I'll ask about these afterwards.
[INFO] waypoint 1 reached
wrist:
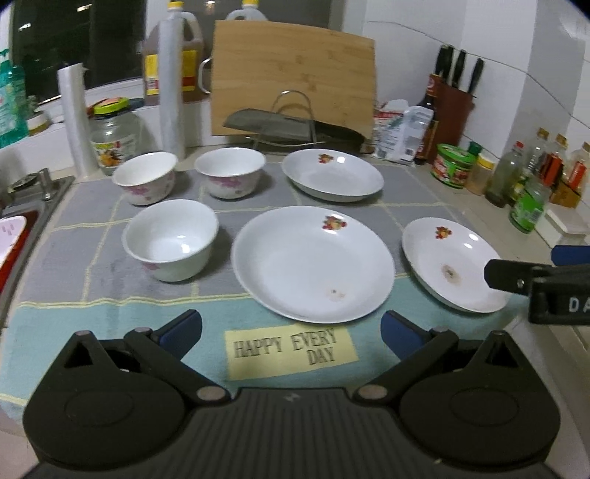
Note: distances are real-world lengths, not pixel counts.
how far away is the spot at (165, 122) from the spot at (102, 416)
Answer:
20.7 in
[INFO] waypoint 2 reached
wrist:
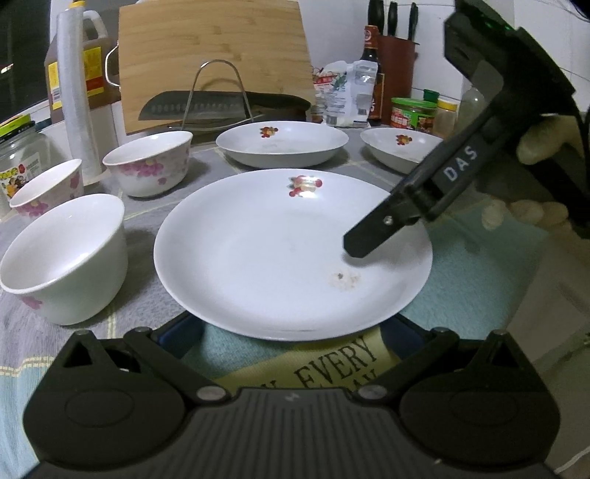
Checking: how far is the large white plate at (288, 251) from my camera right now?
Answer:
7.7 in
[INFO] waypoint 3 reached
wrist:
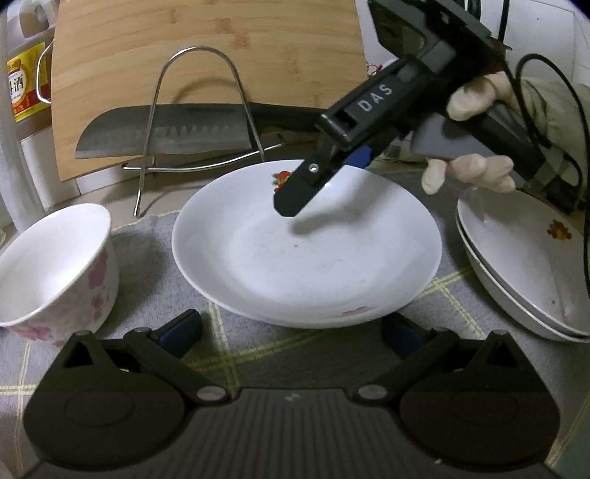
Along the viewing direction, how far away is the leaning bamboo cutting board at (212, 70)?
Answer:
8.5 in
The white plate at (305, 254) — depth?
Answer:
7.5 in
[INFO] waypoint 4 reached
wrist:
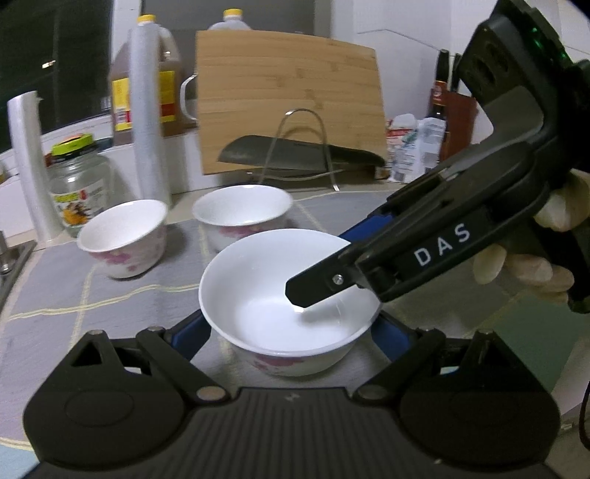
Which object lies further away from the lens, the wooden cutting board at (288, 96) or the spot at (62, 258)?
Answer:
the wooden cutting board at (288, 96)
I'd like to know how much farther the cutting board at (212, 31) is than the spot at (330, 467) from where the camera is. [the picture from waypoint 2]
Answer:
12.2 in
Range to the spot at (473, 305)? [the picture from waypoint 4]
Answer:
9.4 in
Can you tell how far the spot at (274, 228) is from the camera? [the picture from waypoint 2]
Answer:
8.5 in
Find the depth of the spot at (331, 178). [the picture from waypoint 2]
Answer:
9.5 in
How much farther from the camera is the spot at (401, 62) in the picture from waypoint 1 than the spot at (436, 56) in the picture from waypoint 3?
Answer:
17.4 in
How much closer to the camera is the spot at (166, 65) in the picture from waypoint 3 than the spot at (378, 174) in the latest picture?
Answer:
14.7 in
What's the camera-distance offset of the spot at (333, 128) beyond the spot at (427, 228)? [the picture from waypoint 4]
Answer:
14.4 in
